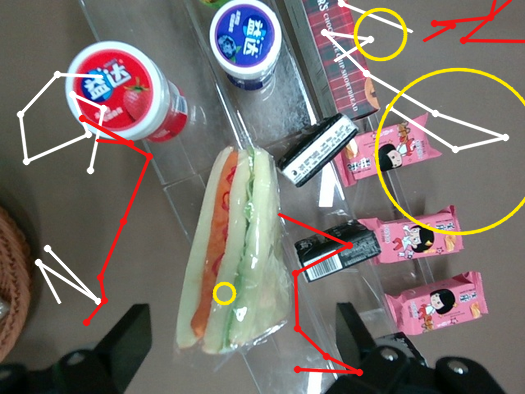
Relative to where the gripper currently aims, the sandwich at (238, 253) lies 8 mm to the left and 11 mm up.
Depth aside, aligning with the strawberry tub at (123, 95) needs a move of 71 mm to the left and 108 mm up.
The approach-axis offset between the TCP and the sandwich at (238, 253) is 49 mm.
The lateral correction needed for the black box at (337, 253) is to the right.
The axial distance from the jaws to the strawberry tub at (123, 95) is 37 mm.
